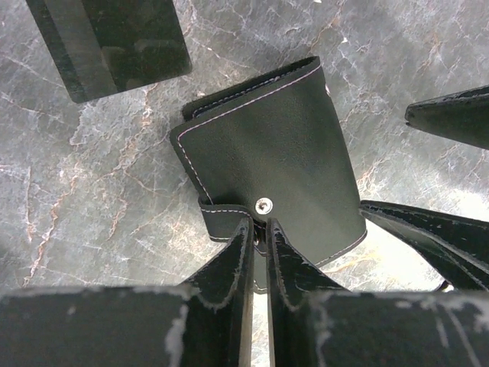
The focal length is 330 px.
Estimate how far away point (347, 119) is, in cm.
18.3
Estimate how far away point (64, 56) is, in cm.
13.4
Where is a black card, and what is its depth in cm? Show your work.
Pixel: (114, 40)
Edges: (50, 52), (176, 17)
Size in the image = √((176 − 50)² + (52 − 17)²) = 131 px
Physical size ≈ 5.3 cm
Distance = focal length × physical size ÷ size in the image = 330 × 5.3 ÷ 131 = 13.4 cm
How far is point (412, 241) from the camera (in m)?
0.139
